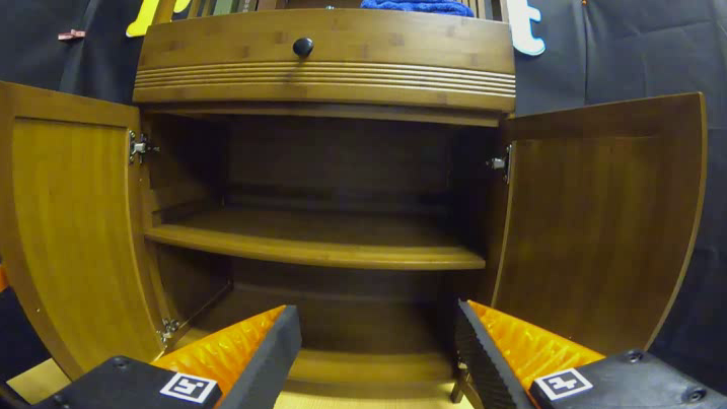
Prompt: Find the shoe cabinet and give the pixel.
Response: (326, 93)

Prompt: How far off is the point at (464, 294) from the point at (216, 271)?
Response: Roughly 58.1cm in a straight line.

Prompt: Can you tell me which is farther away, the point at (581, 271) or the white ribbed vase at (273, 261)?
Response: This image doesn't seem to have a white ribbed vase in it.

